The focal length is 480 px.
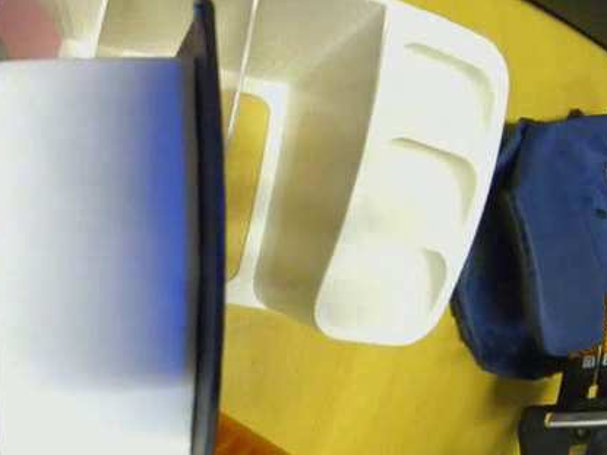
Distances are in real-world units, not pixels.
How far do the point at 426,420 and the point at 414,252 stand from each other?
1.049ft

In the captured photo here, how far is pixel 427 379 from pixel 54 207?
524mm

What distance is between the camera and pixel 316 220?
1.061 feet

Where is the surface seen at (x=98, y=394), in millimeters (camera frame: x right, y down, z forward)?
(-28, 28, 60)

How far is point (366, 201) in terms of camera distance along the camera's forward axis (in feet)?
0.955

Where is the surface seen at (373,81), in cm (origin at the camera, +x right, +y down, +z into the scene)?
(5.0, -9.9, 28.2)

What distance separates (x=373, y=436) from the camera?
19.00 inches

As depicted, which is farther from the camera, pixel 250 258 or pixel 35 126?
pixel 250 258

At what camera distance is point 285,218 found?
0.374 meters

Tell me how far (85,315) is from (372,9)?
0.934 feet

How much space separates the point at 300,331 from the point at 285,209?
0.134 meters

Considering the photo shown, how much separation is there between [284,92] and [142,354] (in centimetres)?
38.6

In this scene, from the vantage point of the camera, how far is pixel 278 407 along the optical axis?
1.403ft

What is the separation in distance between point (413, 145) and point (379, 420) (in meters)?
0.344

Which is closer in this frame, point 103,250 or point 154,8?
point 103,250

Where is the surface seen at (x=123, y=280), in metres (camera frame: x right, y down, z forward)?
(-0.025, 0.009, 0.061)

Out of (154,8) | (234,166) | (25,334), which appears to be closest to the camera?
(25,334)

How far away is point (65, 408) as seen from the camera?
57 mm

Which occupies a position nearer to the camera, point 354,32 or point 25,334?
point 25,334

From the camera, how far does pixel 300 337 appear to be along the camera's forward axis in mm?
431

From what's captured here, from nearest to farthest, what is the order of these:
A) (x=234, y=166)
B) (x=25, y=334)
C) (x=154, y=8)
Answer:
(x=25, y=334) → (x=154, y=8) → (x=234, y=166)

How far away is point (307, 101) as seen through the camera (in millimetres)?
376

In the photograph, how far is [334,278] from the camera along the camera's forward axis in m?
0.289
